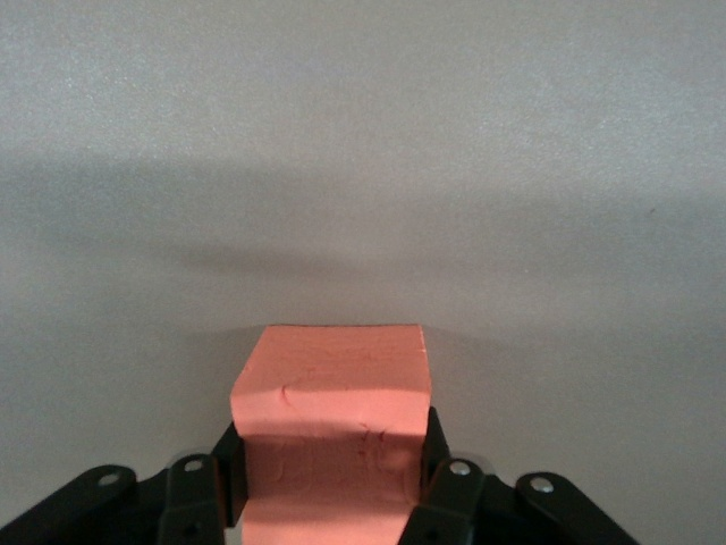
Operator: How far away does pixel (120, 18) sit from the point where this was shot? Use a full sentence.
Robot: Looking through the camera, pixel (120, 18) is about 15.2 centimeters away.
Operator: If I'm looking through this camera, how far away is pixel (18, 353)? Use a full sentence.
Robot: Pixel (18, 353) lies at roughly 18.5 centimeters from the camera.
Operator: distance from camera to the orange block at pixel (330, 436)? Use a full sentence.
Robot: The orange block at pixel (330, 436) lies at roughly 13.2 centimeters from the camera.
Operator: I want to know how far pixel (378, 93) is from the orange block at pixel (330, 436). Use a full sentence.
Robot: A straight line from pixel (378, 93) to the orange block at pixel (330, 436) would be 11.6 centimeters long.
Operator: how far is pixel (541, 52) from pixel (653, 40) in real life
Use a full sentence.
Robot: The distance separating pixel (653, 40) and pixel (541, 52) is roughly 3.8 centimeters.
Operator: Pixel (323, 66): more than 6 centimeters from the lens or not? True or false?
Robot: True
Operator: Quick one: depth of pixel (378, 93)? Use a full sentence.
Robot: The camera is separated from pixel (378, 93) by 15.6 centimeters.
